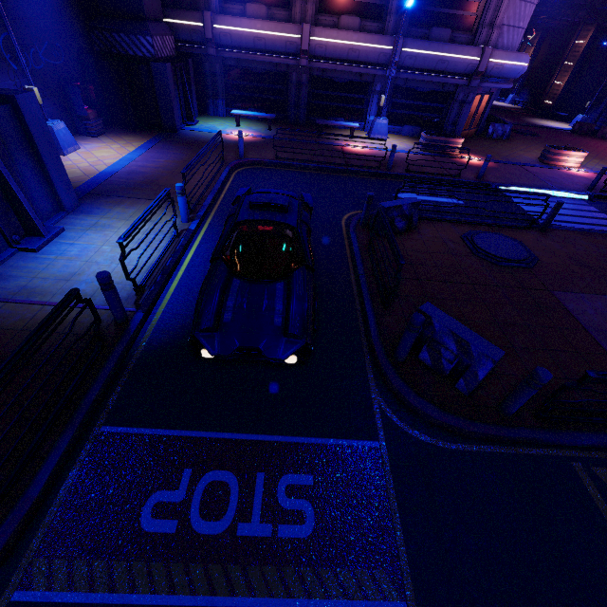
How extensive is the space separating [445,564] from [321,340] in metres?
3.68

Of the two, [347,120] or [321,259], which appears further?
[347,120]

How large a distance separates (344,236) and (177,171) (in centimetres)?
714

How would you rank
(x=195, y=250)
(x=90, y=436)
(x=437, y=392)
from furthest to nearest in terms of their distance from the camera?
(x=195, y=250) → (x=437, y=392) → (x=90, y=436)

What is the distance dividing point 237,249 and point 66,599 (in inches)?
193

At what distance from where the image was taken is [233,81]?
1827 cm

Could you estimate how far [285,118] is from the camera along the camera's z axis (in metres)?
19.3

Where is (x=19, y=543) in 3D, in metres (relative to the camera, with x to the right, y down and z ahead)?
(-3.20, 2.71, 3.42)

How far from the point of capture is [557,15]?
981 inches

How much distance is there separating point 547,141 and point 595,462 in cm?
2695

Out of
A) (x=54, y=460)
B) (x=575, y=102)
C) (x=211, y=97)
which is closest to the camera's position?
(x=54, y=460)

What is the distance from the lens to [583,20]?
2578cm

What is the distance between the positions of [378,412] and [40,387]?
192 inches

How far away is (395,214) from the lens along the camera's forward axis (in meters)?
9.10

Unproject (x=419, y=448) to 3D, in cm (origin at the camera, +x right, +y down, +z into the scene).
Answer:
(178, 222, 466)

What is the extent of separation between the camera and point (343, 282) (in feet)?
25.1

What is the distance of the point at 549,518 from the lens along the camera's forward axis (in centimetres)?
411

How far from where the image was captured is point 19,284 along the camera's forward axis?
6.25 metres

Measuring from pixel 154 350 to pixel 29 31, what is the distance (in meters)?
14.2

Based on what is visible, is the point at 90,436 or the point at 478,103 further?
the point at 478,103

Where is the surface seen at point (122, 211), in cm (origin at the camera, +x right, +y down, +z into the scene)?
(-529, -268, 888)

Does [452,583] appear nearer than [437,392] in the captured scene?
Yes

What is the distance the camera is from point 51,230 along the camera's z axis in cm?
760
